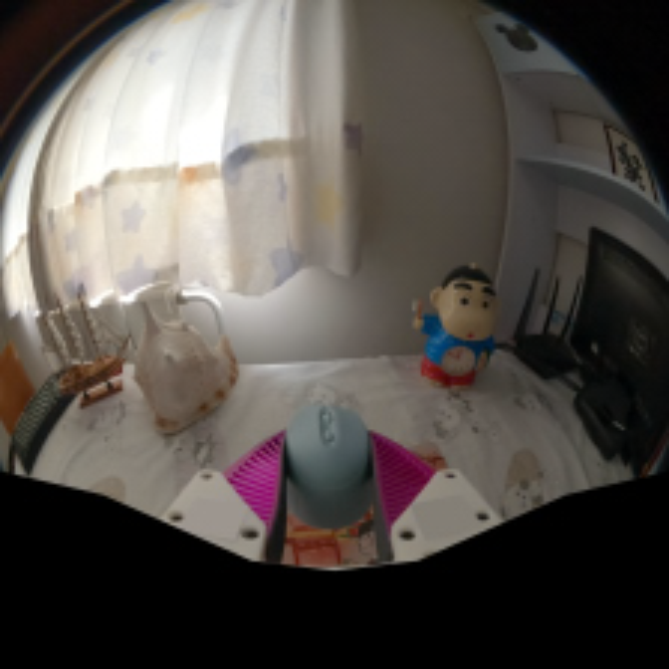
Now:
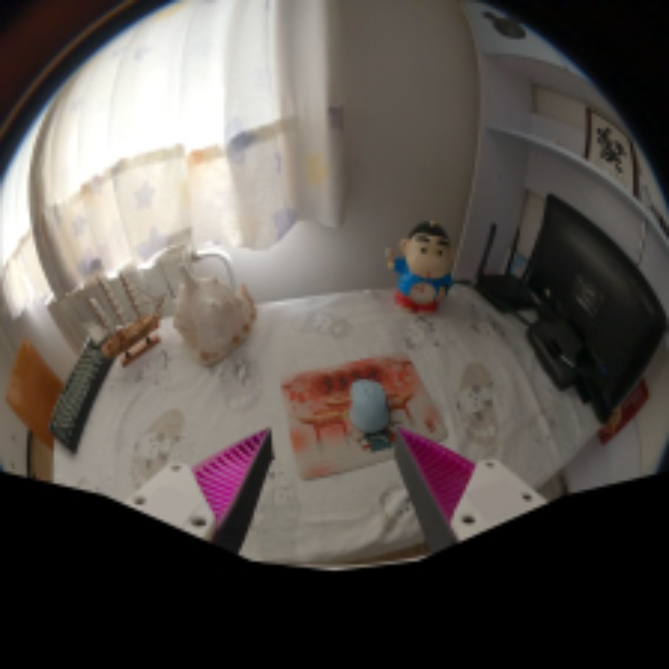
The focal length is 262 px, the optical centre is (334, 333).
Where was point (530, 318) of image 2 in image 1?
[578, 381]
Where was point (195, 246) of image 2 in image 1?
[181, 285]
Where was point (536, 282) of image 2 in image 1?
[580, 337]
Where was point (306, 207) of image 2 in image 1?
[314, 250]
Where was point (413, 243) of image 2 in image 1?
[449, 292]
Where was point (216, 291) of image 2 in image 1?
[182, 340]
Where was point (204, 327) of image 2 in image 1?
[160, 384]
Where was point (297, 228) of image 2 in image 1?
[301, 275]
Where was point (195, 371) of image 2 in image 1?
[149, 438]
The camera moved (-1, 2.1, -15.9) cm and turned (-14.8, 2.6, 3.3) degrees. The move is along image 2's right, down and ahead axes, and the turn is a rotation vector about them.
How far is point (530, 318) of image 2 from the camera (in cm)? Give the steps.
Match in image 1: (578, 381)
Lens distortion: too large to triangulate
Depth by eye ≈ 62.8 cm
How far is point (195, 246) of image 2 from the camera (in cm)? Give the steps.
Match in image 1: (181, 285)
Lens distortion: too large to triangulate
Depth by eye ≈ 67.4 cm
